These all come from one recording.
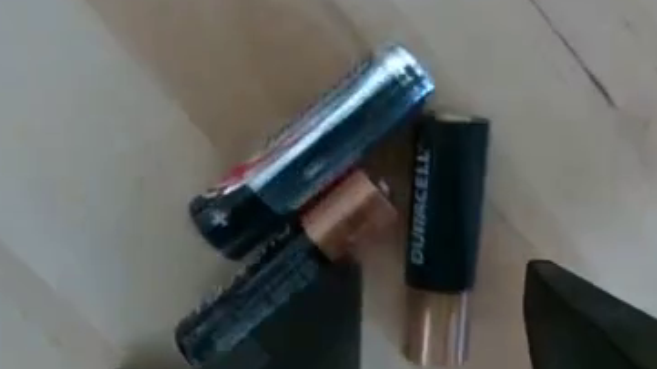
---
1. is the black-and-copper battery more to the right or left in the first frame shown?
right
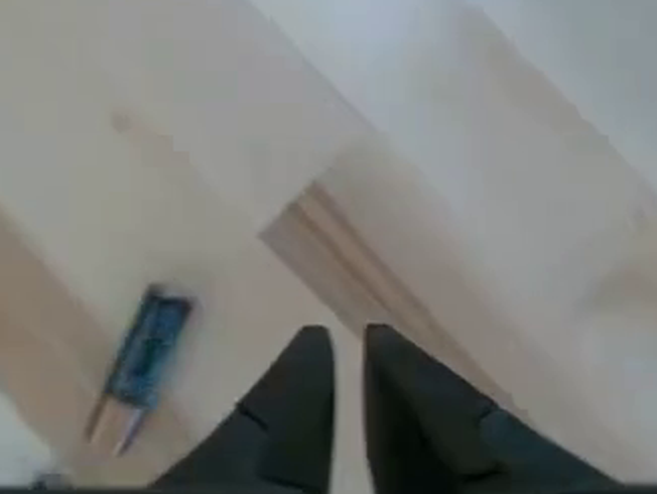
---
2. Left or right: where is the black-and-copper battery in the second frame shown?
left
